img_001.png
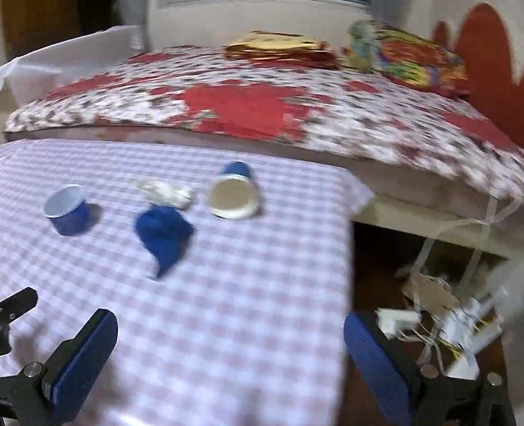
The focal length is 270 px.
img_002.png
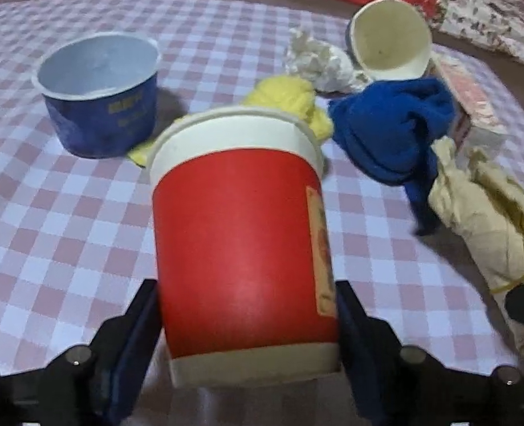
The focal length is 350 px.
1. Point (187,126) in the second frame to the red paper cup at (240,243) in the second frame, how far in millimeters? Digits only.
44
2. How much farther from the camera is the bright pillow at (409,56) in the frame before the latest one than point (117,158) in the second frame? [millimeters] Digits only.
795
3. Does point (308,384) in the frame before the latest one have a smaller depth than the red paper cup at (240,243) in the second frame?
No
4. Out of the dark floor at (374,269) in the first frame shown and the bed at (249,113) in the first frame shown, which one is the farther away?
dark floor
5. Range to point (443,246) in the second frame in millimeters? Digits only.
186
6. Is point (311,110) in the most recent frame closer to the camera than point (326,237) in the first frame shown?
Yes
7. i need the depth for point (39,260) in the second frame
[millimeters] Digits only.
145
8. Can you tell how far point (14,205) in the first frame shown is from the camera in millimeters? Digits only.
408
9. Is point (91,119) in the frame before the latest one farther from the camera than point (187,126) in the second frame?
Yes
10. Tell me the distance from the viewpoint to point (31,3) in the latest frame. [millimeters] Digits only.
354
